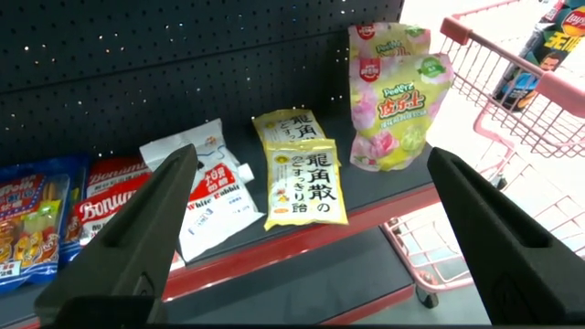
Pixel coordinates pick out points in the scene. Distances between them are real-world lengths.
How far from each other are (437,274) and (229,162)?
74.2 cm

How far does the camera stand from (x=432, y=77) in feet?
1.59

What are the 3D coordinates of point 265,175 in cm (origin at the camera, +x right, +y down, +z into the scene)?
(-4.5, 0.9, 55.7)

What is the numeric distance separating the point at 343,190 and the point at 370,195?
0.161ft

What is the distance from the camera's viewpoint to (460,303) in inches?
34.99

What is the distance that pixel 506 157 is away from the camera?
98.6cm

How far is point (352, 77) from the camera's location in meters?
0.48

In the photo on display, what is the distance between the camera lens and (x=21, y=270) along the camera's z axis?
0.41 meters

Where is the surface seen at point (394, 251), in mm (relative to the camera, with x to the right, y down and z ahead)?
(307, 239, 881)

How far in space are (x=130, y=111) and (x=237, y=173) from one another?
238mm

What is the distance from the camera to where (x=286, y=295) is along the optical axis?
805 mm

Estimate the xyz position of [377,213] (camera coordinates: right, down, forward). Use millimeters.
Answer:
(154, 76, 531)

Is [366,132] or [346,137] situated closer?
[366,132]

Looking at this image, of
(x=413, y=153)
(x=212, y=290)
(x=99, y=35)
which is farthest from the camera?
(x=212, y=290)

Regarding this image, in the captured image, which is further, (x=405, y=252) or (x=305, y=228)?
(x=405, y=252)

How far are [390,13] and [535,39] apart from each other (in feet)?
0.84

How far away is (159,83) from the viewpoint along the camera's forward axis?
545 mm

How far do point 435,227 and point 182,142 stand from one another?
94.2 cm

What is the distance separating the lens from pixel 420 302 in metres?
0.88

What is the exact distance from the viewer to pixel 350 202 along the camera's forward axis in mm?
527

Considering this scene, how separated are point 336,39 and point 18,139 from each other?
1.999 ft

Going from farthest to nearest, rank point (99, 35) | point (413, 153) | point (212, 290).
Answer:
point (212, 290), point (413, 153), point (99, 35)

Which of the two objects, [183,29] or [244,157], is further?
[244,157]
